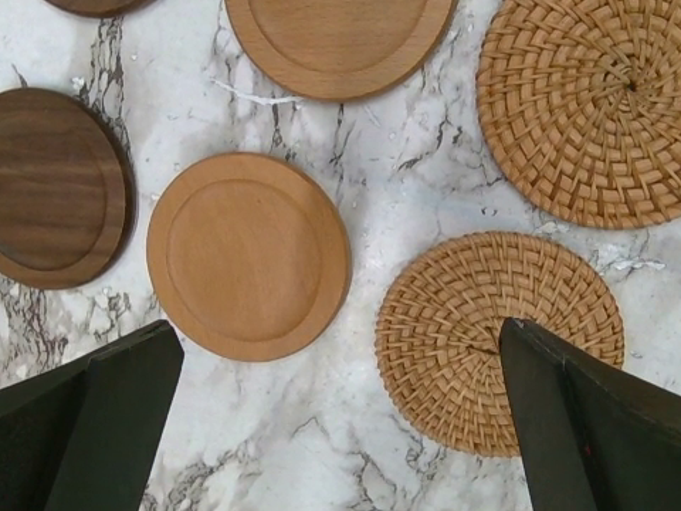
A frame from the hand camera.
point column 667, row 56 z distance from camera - 0.19 meters
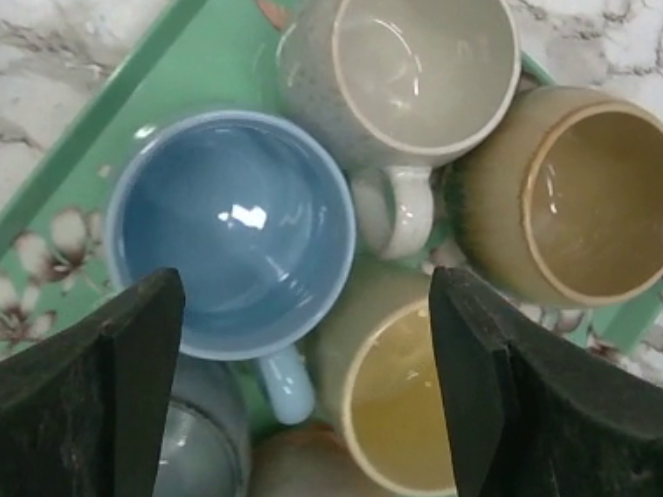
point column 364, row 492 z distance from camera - 0.28 meters
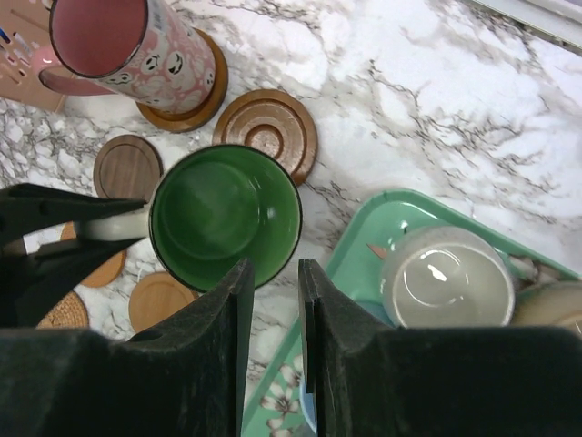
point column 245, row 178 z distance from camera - 0.27 meters
